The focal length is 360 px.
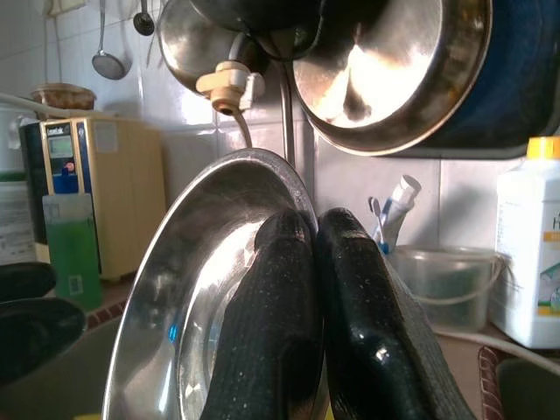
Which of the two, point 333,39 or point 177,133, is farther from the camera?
point 177,133

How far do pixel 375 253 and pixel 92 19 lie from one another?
0.90m

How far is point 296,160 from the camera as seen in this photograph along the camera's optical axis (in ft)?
1.87

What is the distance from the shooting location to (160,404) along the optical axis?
0.18m

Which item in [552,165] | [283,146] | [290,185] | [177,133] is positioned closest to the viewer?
[290,185]

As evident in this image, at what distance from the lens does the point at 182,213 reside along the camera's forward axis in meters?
0.19

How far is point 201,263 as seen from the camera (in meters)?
0.20

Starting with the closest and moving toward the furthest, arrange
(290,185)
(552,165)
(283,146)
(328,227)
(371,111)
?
(328,227) → (290,185) → (552,165) → (371,111) → (283,146)

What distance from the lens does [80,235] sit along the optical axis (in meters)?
0.48

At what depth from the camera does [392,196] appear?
43.4 cm

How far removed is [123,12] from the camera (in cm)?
70.8

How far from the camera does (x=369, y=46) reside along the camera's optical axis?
1.365 ft

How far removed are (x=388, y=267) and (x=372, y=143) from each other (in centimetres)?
41.1

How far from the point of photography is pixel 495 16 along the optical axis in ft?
1.22

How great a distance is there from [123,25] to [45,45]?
0.27 m

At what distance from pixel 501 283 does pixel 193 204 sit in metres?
0.37

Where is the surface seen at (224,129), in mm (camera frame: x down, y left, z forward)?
(-138, 96, 634)

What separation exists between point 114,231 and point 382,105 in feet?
1.48

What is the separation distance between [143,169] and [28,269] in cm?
48.3

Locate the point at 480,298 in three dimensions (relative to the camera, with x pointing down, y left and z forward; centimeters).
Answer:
(10.1, -22.0, 37.7)

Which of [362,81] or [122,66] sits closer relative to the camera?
[362,81]

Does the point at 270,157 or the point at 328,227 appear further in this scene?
the point at 270,157

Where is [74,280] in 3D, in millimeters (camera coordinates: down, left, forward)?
(103, 280, 484)
